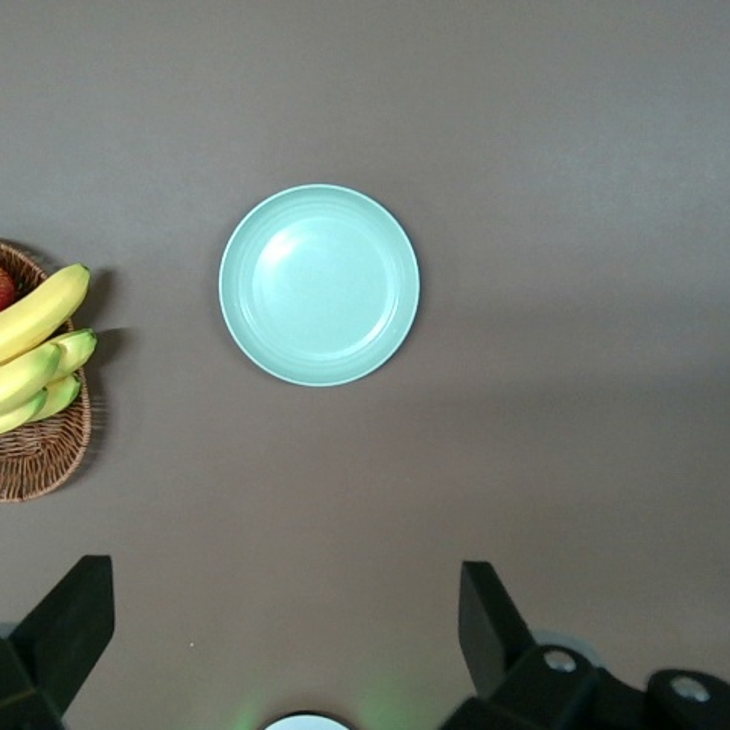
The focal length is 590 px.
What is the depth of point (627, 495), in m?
0.650
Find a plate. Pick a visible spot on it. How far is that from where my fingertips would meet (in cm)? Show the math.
Where the fingertips would meet: pixel (287, 594), depth ~ 16.4 cm
Plate: pixel (317, 277), depth ~ 60.4 cm
Forward = object depth - fingertip depth = 60.4 - 16.4 = 44.0 cm
Right of the fingertips ~ 0.3 cm
Down from the fingertips ~ -15.8 cm
Straight-line distance = sqrt(forward**2 + right**2 + down**2) = sqrt(44.0**2 + 0.3**2 + (-15.8)**2) = 46.8 cm
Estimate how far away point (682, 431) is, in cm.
63.6
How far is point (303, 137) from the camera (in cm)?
58.0
